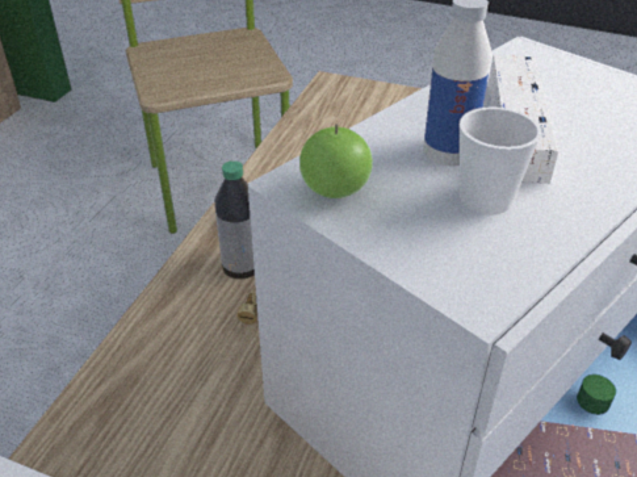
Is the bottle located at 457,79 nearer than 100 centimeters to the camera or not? Yes
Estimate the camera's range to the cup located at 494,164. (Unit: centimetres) 57.8 centimeters
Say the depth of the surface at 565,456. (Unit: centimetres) 79.9 centimeters
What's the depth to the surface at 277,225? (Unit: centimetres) 64.9 centimeters
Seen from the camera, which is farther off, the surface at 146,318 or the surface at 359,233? The surface at 146,318
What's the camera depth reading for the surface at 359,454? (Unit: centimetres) 75.1 centimeters
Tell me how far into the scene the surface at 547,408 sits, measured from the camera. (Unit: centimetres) 71.7 centimeters
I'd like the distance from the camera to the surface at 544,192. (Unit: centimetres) 64.9 centimeters
